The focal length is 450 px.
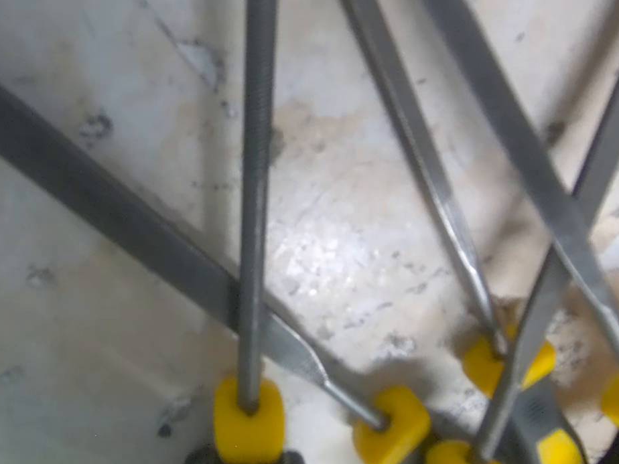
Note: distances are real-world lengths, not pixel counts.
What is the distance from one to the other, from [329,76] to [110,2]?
0.033 metres

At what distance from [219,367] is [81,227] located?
1.42 inches

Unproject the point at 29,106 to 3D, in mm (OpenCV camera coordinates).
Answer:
(-38, -16, 56)

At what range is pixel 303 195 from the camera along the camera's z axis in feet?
0.251

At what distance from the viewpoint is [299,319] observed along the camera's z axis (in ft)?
0.284

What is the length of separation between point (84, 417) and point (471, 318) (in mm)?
80

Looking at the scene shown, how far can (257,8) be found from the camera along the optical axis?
60 millimetres

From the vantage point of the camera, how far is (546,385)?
102 millimetres

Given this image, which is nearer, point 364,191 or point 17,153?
point 17,153

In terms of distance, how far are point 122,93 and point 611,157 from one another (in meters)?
0.082

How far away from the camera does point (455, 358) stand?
0.106 m

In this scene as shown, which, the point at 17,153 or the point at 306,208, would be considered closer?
the point at 17,153

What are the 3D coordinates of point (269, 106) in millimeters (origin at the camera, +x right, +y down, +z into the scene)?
(-6, -17, 65)

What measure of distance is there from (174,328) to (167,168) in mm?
28

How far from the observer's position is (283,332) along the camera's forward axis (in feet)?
0.276

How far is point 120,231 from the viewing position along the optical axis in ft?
0.215

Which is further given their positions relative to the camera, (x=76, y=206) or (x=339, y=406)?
(x=339, y=406)

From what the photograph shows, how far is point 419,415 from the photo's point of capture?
0.095 m

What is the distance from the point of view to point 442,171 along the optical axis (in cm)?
8.3

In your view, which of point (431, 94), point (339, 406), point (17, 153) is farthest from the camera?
point (339, 406)

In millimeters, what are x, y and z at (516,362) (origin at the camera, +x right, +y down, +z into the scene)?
(38, 23, 90)

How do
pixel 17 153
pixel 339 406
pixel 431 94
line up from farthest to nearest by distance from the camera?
pixel 339 406 > pixel 431 94 > pixel 17 153

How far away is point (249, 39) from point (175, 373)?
0.185 ft
